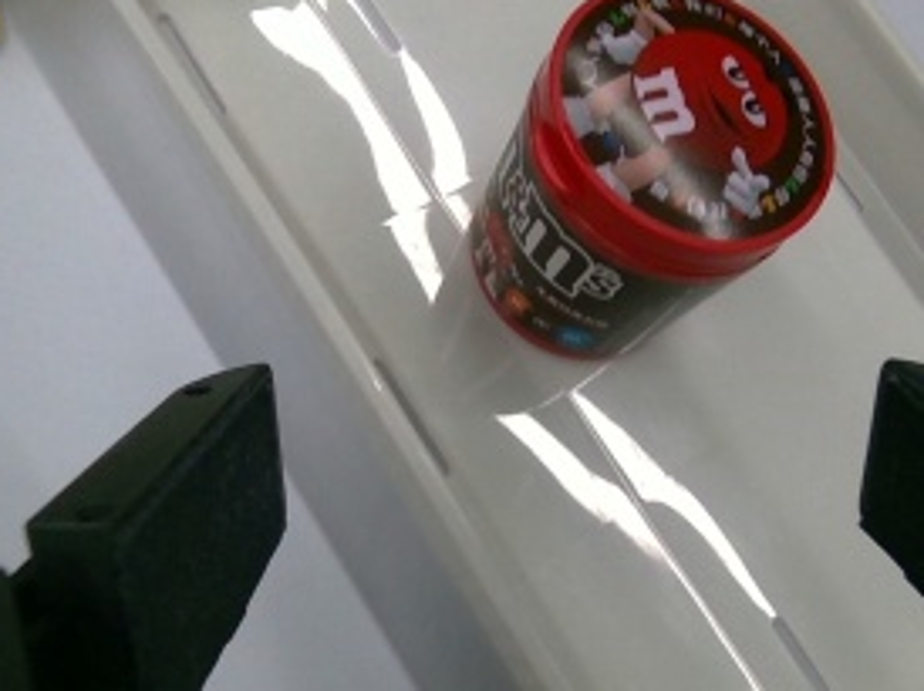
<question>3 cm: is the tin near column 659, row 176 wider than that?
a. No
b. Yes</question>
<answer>b</answer>
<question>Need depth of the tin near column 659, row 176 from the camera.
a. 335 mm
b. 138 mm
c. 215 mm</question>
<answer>b</answer>
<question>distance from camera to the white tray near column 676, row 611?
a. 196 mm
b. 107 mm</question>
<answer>a</answer>
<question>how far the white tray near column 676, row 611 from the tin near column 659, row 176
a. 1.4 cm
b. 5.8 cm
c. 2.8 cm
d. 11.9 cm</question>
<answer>d</answer>
